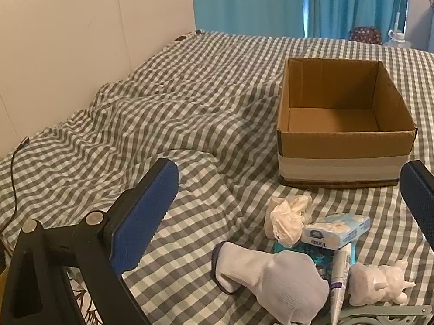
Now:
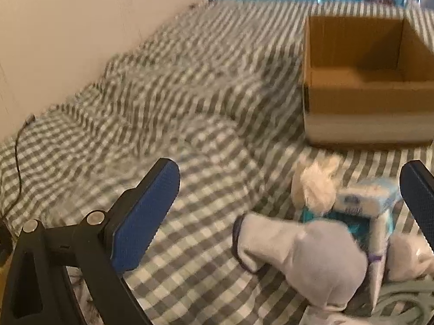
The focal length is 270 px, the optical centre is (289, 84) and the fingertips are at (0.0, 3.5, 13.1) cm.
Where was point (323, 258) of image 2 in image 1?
[289, 283]
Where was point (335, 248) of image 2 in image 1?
[299, 276]
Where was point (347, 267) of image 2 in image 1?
[310, 291]
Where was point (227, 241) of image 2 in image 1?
[206, 265]
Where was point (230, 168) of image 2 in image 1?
[211, 201]
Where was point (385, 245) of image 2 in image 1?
[345, 275]
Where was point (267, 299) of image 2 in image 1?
[241, 316]
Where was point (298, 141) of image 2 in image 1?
[273, 178]
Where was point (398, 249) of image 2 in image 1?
[358, 278]
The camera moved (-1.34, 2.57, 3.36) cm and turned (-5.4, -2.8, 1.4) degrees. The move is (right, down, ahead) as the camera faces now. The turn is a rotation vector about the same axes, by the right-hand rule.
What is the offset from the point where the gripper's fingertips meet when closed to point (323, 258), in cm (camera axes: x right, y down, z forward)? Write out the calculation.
Match in image 1: (289, 283)
Lens distortion: too large to triangulate
Estimated depth ~ 17.9 cm
Right of the camera ~ 2.7 cm
Down from the camera ~ 13.7 cm
From the fingertips = (right, down, depth) - fingertips = (2.7, 13.7, 17.9) - (0.0, 3.5, 13.1) = (2.7, 10.2, 4.8) cm
Between the fingers? no
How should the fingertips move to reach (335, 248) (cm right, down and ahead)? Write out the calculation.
Match in image 1: (299, 276)
Lens distortion: too large to triangulate
Estimated depth ~ 18.7 cm
Right of the camera ~ 3.7 cm
Down from the camera ~ 13.3 cm
From the fingertips = (right, down, depth) - fingertips = (3.7, 13.3, 18.7) - (0.0, 3.5, 13.1) = (3.7, 9.8, 5.6) cm
Between the fingers? no
